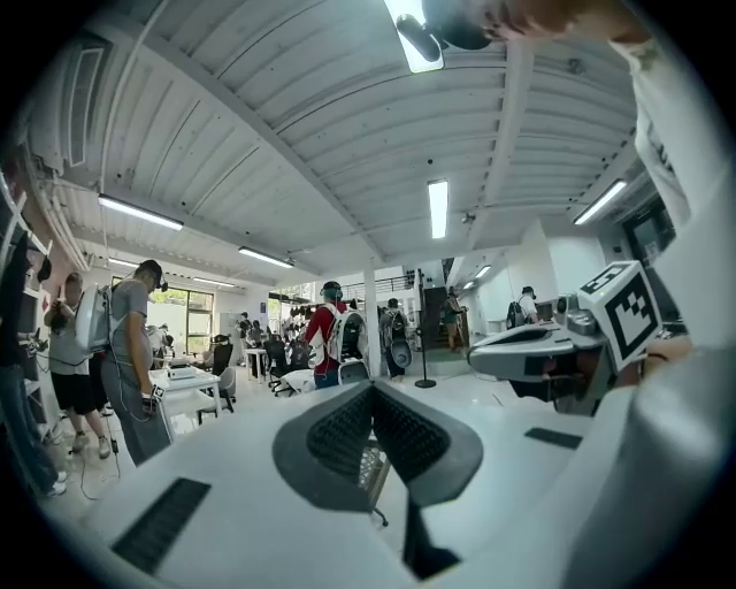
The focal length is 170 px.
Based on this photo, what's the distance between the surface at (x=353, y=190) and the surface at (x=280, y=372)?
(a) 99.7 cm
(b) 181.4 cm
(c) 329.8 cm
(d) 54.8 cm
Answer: (c)
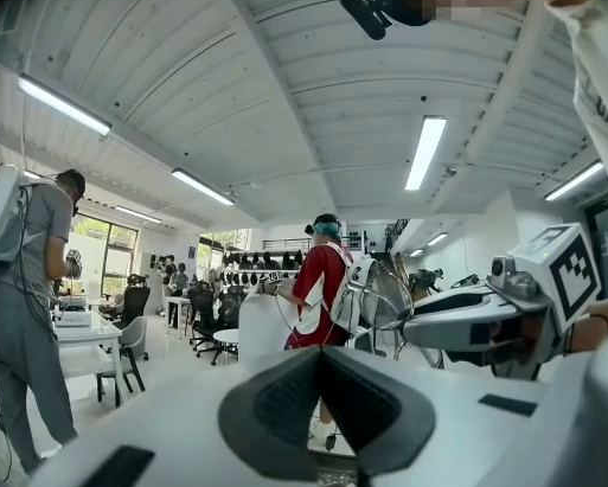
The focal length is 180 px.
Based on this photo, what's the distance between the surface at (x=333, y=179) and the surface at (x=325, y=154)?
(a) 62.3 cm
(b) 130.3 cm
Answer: (a)
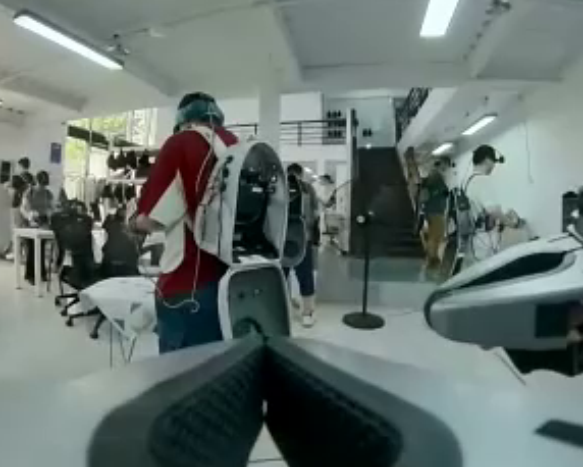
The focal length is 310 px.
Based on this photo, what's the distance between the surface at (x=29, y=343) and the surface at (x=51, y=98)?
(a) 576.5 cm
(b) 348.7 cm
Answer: (b)
